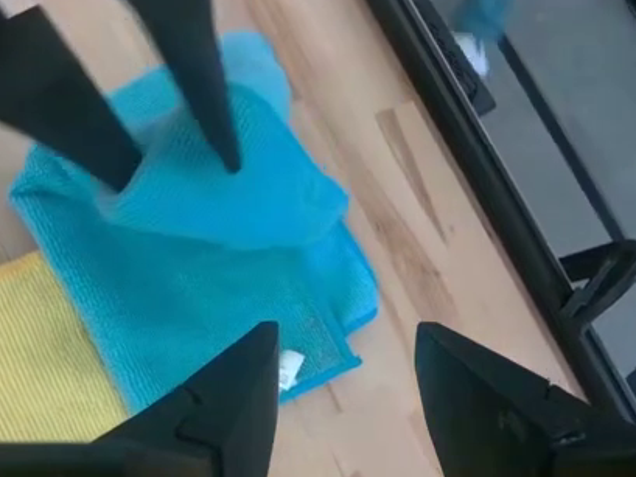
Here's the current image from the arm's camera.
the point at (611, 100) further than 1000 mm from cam Yep.
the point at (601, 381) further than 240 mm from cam Yep.
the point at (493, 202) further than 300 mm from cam Yep.
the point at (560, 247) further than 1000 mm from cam Yep.
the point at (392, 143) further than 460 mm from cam Nope.
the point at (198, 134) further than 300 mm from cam Nope.
